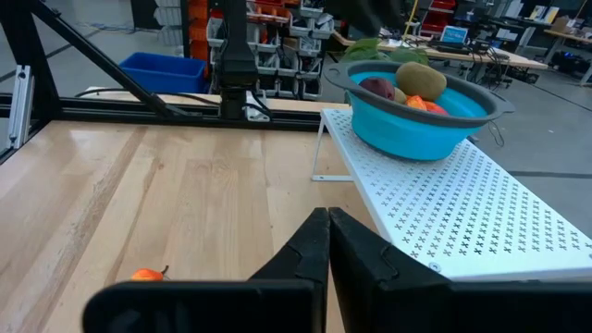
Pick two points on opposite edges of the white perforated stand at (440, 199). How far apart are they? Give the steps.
True span: about 32.8 cm
Opposite edges: (322, 117), (553, 278)
Span in the image = sqrt((553 - 322)^2 + (278 - 117)^2) = 282 px
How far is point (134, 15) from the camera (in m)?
4.200
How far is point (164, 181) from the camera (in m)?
0.495
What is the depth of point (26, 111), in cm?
53.3
